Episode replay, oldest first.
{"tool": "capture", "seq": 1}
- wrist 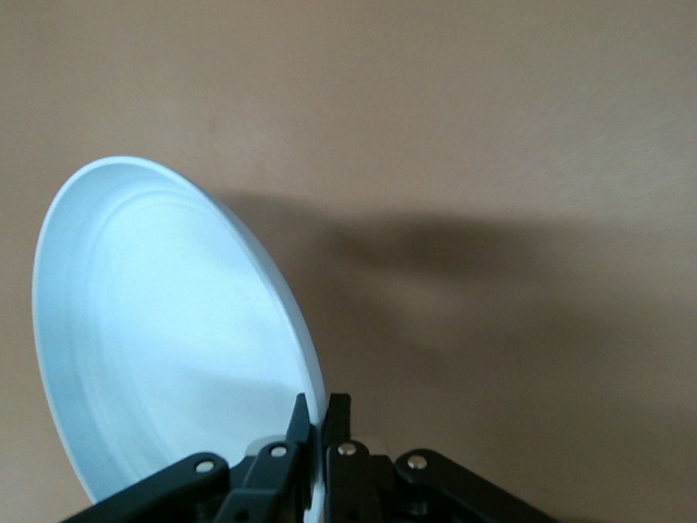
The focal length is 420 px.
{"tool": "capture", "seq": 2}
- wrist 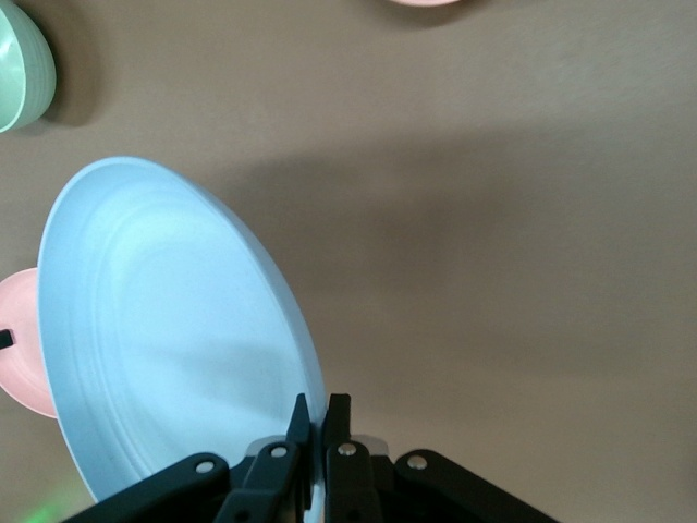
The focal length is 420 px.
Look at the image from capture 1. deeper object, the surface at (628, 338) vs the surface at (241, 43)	The surface at (241, 43)
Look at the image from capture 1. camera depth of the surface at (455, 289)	242 millimetres
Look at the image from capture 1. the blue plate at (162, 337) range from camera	213 millimetres
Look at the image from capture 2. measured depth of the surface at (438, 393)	410 millimetres
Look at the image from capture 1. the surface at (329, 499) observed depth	90 millimetres
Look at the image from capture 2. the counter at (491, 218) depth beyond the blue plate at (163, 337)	130 millimetres
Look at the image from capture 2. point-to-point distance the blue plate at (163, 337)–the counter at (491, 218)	258 millimetres
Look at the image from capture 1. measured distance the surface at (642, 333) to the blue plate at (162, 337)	240 millimetres
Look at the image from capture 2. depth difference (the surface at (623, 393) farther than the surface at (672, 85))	71 millimetres
